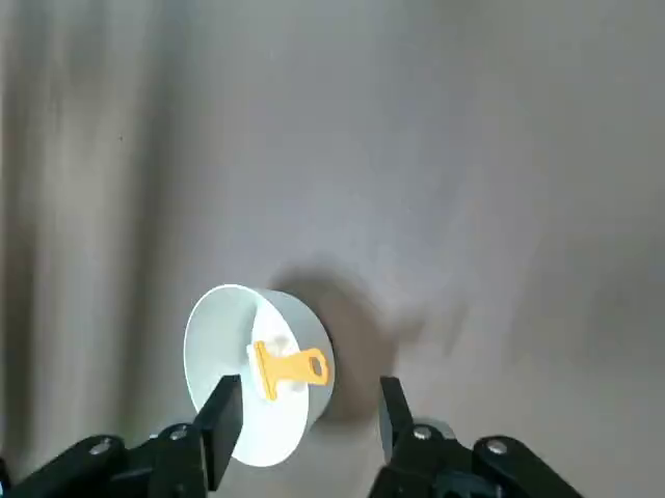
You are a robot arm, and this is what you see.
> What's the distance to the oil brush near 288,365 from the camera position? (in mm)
237
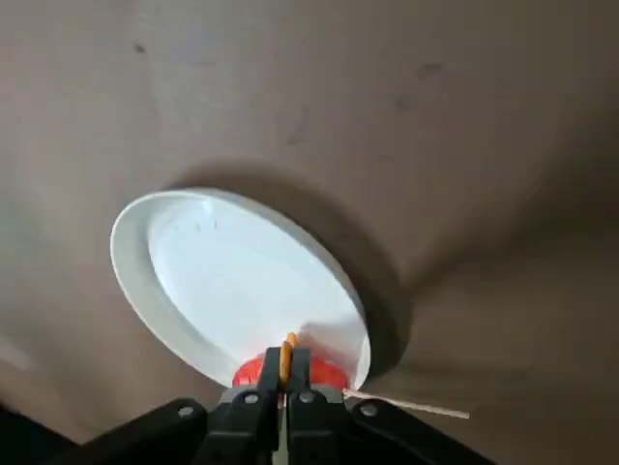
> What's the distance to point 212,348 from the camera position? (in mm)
296
